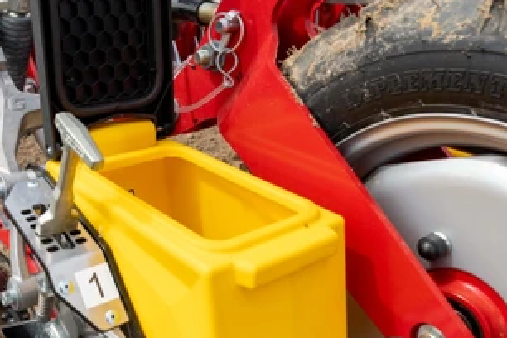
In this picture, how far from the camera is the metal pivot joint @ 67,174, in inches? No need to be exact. It's roughly 43 in from the lens.
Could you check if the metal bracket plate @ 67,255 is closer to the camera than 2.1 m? yep
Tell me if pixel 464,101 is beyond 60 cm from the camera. yep
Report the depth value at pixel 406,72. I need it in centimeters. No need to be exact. Estimated at 104 cm.
